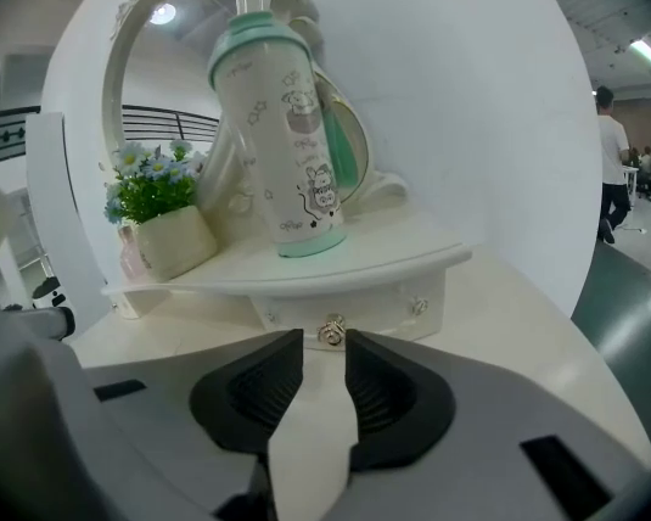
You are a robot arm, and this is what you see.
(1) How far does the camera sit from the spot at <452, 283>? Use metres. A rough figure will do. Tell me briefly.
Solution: Looks like 0.20 m.
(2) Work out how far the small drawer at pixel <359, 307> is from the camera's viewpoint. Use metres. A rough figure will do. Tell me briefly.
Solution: Roughly 0.13 m.
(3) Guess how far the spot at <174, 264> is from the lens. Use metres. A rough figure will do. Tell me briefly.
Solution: 0.18 m from the camera.
